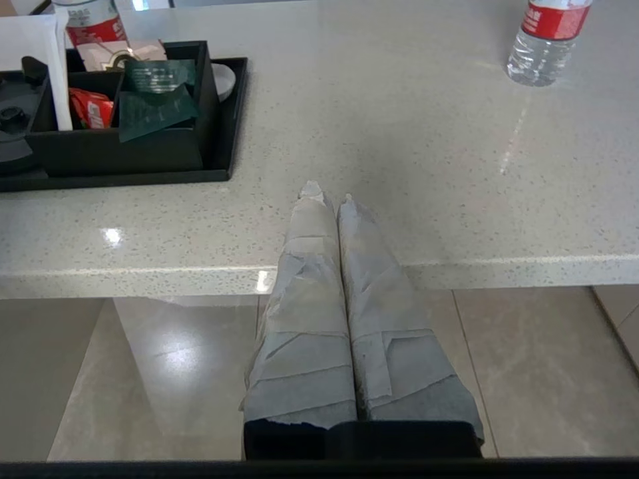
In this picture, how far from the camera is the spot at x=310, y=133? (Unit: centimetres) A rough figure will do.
Looks like 43 cm.
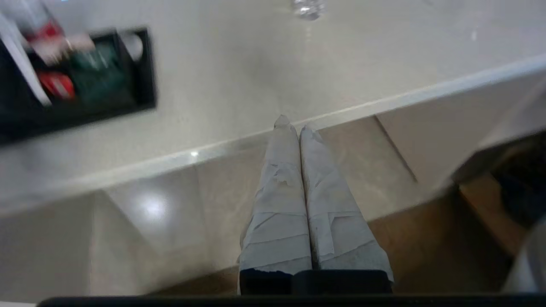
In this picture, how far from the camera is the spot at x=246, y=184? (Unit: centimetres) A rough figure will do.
Looks like 131 cm.
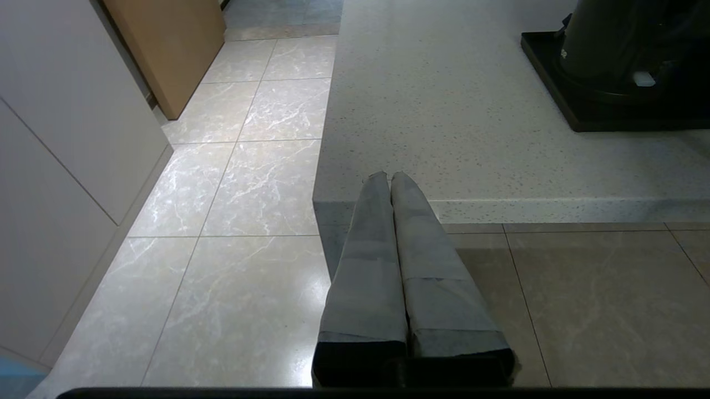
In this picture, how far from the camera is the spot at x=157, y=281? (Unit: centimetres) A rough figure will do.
Looks like 128 cm.
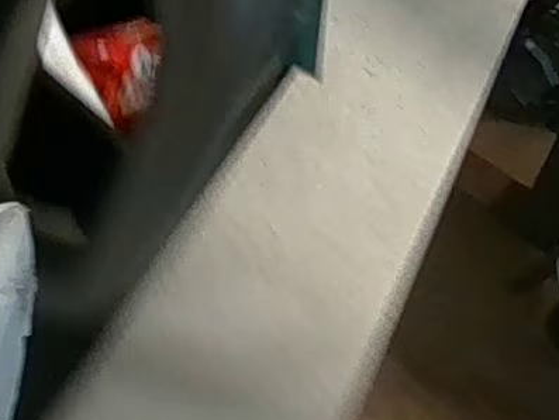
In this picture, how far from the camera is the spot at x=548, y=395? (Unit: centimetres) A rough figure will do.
Looks like 172 cm.
